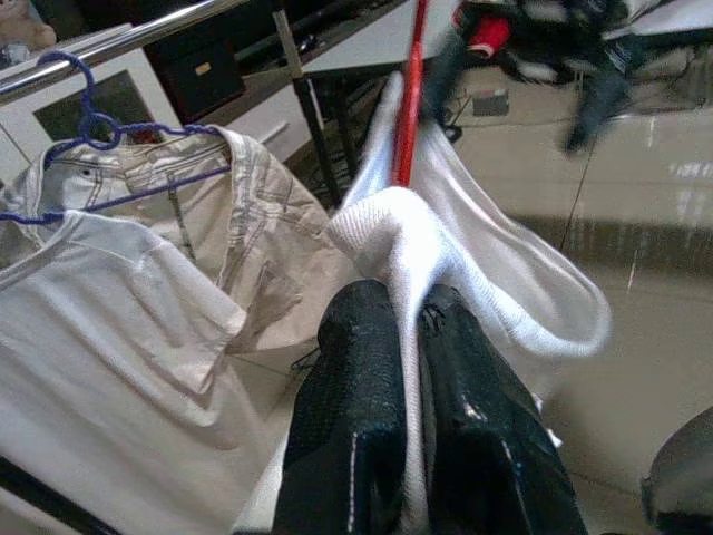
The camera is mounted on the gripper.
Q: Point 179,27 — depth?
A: 61.7 centimeters
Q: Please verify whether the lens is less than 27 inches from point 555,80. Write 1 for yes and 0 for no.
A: 1
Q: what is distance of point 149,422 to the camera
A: 56.9 centimeters
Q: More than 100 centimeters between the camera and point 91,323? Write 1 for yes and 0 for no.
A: 0
